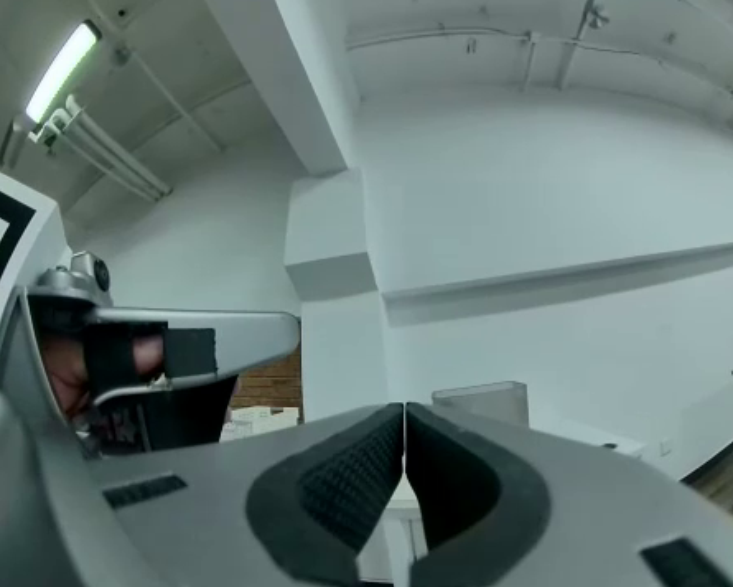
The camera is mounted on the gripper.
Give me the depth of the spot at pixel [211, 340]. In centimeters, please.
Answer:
9.4 centimeters
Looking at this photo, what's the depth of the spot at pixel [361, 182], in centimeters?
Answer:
117.8 centimeters
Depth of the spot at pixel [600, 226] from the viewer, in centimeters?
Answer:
94.1 centimeters
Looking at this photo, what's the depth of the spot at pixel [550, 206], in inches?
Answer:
41.4 inches
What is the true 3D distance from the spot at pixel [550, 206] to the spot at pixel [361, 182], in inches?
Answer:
39.7 inches
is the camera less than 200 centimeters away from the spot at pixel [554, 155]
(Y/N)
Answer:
Y
